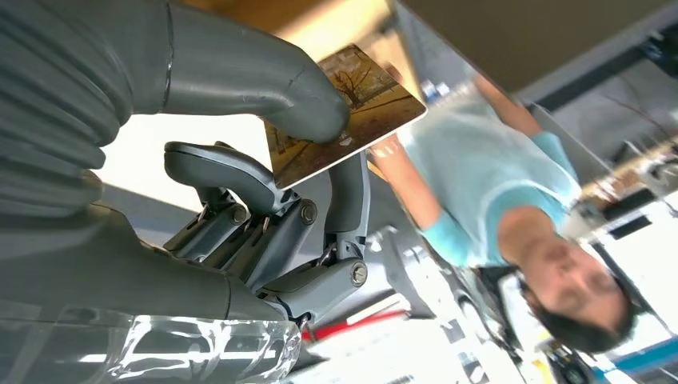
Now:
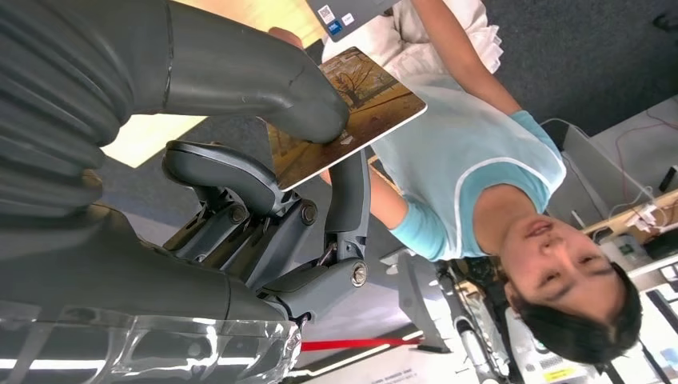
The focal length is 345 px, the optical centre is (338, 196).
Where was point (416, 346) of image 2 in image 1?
[408, 316]
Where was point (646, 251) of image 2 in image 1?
[603, 215]
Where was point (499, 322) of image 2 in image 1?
[495, 294]
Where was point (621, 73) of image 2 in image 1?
hidden
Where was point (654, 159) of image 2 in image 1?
[609, 134]
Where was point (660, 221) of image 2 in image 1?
[618, 191]
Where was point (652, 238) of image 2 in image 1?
[611, 206]
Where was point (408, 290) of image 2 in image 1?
[394, 265]
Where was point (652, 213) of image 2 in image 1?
[612, 184]
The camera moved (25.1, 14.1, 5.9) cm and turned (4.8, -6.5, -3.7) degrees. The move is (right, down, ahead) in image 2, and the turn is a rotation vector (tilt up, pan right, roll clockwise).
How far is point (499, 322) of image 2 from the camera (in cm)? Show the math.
Same point in image 1: (495, 294)
Lens distortion: small
Without the rotation = (495, 294) rotated by (-4.8, 6.5, 3.7) degrees = (542, 346)
Parallax in x = 542 - 499 = 43 px
Pixels from centre = 542 - 338 = 204 px
Depth = (focal length * move right - pixels from centre * move ahead) / parallax = (345 * 25.1 - 204 * 5.9) / 43 = (8659.5 - 1203.6) / 43 = 7455.9 / 43 = 173.4 cm
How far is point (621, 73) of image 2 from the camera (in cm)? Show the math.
Same point in image 1: hidden, so can't triangulate
Depth ≈ 239.6 cm
